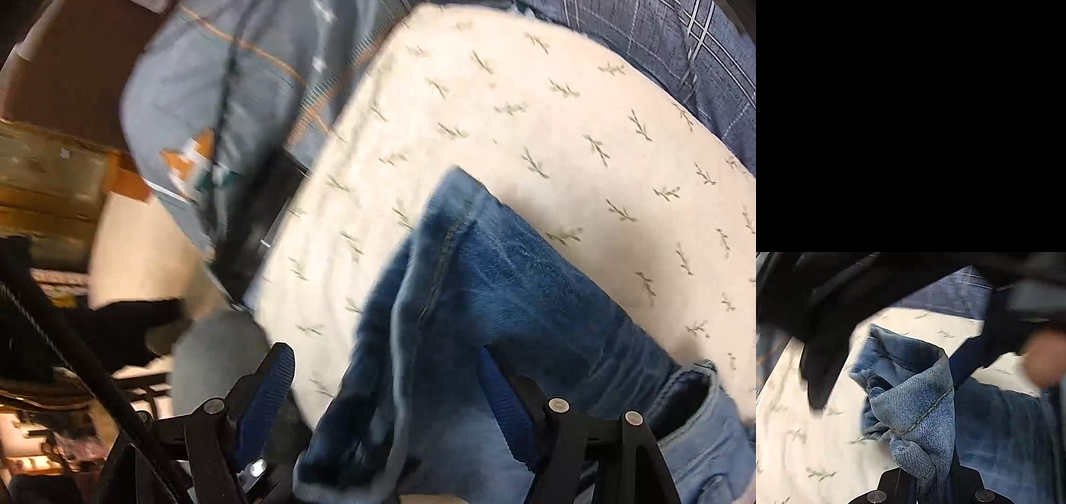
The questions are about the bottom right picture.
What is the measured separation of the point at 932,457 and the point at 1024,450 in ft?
0.310

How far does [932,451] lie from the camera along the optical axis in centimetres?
10.2

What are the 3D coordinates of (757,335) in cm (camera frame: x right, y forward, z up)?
(-25.4, 34.7, 7.0)

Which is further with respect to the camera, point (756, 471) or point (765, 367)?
point (765, 367)

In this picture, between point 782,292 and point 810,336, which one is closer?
point 782,292

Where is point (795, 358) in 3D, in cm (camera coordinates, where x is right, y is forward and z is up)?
(-16.8, 33.2, 2.8)

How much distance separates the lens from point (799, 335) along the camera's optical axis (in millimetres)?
92

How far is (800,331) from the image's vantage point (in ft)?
0.297

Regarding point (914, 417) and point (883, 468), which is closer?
point (914, 417)

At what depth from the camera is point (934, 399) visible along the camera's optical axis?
111 millimetres

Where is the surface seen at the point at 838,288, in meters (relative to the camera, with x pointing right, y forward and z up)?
(-0.027, 0.083, 0.032)

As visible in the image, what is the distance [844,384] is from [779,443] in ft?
0.360

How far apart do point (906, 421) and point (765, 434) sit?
20.8 centimetres

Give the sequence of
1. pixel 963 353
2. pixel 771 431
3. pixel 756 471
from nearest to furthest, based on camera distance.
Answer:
pixel 963 353 < pixel 756 471 < pixel 771 431

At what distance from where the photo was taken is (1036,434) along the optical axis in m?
0.170

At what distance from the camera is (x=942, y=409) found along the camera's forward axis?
0.364 ft

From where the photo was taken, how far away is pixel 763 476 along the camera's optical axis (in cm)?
19.3

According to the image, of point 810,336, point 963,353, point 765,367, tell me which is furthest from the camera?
point 765,367

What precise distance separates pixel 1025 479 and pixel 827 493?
15.9 centimetres

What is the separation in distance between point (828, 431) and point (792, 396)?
0.251 ft

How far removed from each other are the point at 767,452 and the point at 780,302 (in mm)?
202

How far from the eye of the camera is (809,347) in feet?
0.322

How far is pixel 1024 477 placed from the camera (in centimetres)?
14.5
